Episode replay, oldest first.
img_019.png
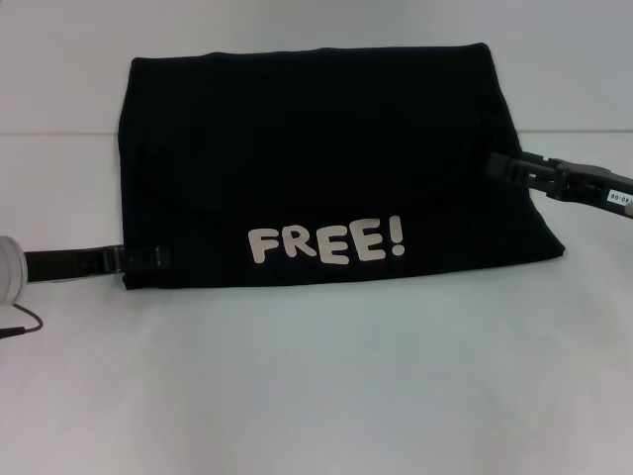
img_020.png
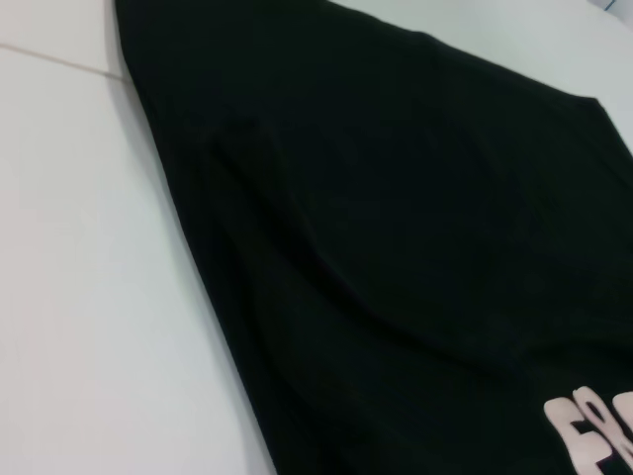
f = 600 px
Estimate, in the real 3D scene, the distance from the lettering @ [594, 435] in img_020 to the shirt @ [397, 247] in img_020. My estimate is 5.3 inches.
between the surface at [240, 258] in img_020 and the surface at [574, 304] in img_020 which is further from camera Looks like the surface at [574, 304] in img_020.
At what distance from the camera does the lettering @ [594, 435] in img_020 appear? It's 11.8 inches away.
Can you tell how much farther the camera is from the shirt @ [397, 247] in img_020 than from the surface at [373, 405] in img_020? Approximately 3.4 inches.
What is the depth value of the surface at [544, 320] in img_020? Somewhere near 13.7 inches.
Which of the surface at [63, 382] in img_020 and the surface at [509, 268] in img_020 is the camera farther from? The surface at [509, 268] in img_020 sits farther back.
